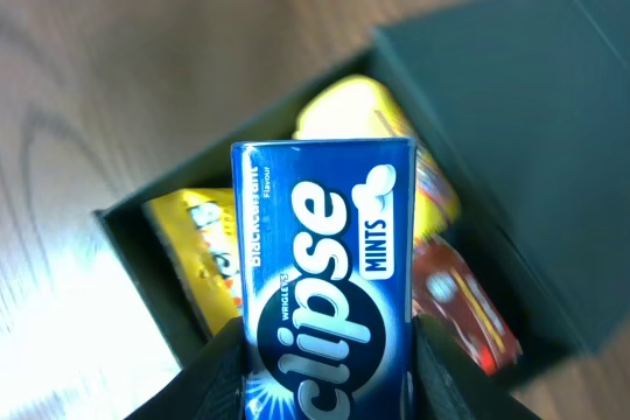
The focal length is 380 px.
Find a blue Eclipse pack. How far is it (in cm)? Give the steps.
Location: (324, 190)
Edge pixels: (243, 278), (408, 278)
Span in pixels = 408 - 243 = 165 px
Real span: about 3.4 cm
Depth = focal length * real span / span in pixels = 380 * 3.4 / 165 = 7.8 cm
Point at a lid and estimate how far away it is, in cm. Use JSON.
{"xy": [564, 120], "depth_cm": 23.1}
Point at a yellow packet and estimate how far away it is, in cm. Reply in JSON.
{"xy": [193, 214], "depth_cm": 23.7}
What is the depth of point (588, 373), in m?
0.259
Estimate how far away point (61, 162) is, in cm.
29.3
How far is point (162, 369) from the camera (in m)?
0.277
